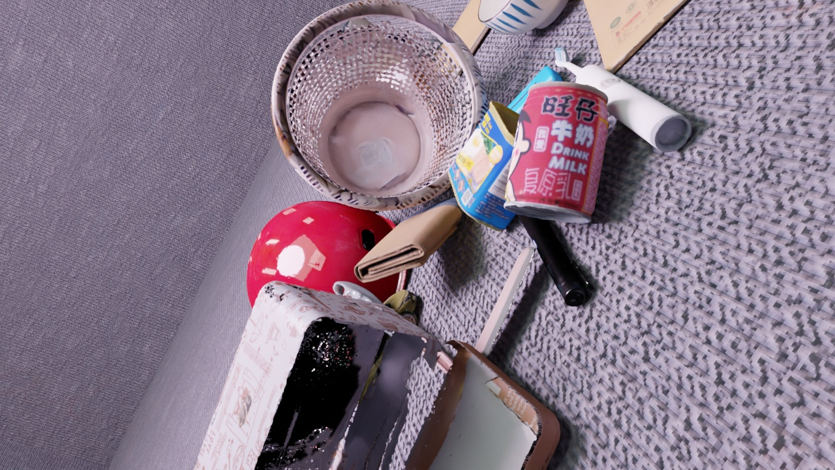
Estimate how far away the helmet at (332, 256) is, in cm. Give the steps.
Endpoints: (246, 281), (403, 276)
Real span ≈ 20.0 cm
Span in pixels = √((403 - 246)² + (281 - 276)²) = 157 px
Focal length ≈ 600 px
Depth = focal length · real span / span in pixels = 600 · 20.0 / 157 = 76.4 cm
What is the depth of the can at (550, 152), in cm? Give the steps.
Endpoints: (571, 82), (547, 219)
Real span ≈ 10.4 cm
Span in pixels = √((571 - 547)² + (219 - 82)²) = 139 px
Depth = focal length · real span / span in pixels = 600 · 10.4 / 139 = 44.9 cm
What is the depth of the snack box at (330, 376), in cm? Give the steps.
Endpoints: (315, 320), (330, 441)
Real span ≈ 12.5 cm
Span in pixels = √((330 - 315)² + (441 - 320)²) = 122 px
Depth = focal length · real span / span in pixels = 600 · 12.5 / 122 = 61.5 cm
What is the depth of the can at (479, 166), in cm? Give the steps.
Endpoints: (495, 102), (490, 228)
Real span ≈ 11.8 cm
Span in pixels = √((495 - 490)² + (228 - 102)²) = 126 px
Depth = focal length · real span / span in pixels = 600 · 11.8 / 126 = 56.2 cm
